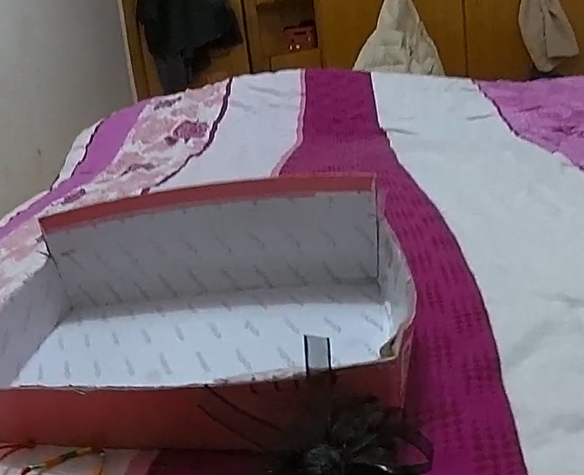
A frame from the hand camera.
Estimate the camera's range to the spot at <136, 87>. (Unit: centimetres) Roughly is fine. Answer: Estimated at 323 cm.
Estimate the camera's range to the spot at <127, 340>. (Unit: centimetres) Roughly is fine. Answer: Estimated at 31 cm.
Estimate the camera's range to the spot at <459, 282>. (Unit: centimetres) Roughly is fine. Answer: Estimated at 31 cm.
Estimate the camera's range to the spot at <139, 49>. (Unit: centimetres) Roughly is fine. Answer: Estimated at 312 cm.
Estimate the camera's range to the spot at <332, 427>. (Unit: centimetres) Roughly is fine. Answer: Estimated at 16 cm.
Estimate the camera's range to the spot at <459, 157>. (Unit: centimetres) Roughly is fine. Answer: Estimated at 69 cm.
